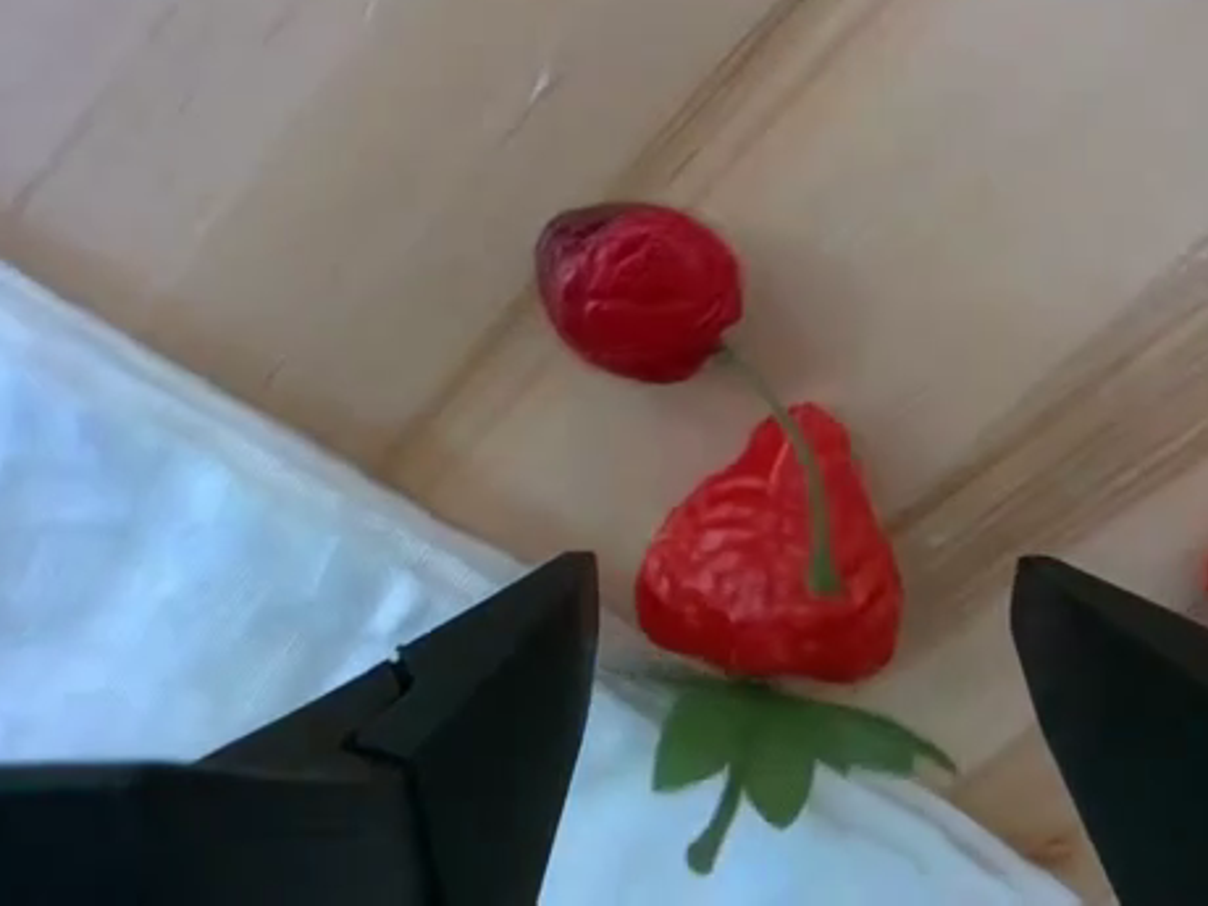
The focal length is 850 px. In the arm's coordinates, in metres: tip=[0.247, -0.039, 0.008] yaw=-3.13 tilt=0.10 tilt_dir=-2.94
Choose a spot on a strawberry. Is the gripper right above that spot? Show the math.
Strawberry: at (768, 558)
Spot straight below the gripper: (810, 589)
Gap right in the picture ≈ -0.006 m
Gap up in the picture ≈ 0.007 m
Picture right, in the arm's axes = (cos(yaw), sin(yaw)) = (cos(-3.13), sin(-3.13)) = (-1.000, -0.012)
Picture up, in the arm's axes = (-sin(yaw), cos(yaw)) = (0.012, -1.000)
Move = gap right × picture right + gap up × picture up = -0.006 × (-1.000, -0.012) + 0.007 × (0.012, -1.000) = (0.006, -0.007) m
New position = tip + move = (0.247, -0.039) + (0.006, -0.007) = (0.253, -0.046) m
Length of the move = √(0.006² + (-0.007)²) = 0.009 m
Lined up (within 0.02 m)? 0.009 < 0.02, so yes
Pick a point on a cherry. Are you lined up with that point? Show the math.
Cherry: at (642, 292)
Spot straight below the gripper: (810, 589)
Gap right in the picture ≈ -0.020 m
Gap up in the picture ≈ 0.039 m
Picture right, in the arm's axes = (cos(yaw), sin(yaw)) = (cos(-3.13), sin(-3.13)) = (-1.000, -0.012)
Picture up, in the arm's axes = (-sin(yaw), cos(yaw)) = (0.012, -1.000)
Move = gap right × picture right + gap up × picture up = -0.020 × (-1.000, -0.012) + 0.039 × (0.012, -1.000) = (0.020, -0.039) m
New position = tip + move = (0.247, -0.039) + (0.020, -0.039) = (0.267, -0.078) m
Length of the move = √(0.020² + (-0.039)²) = 0.044 m
Lined up (within 0.02 m)? 0.044 ≥ 0.02, so no
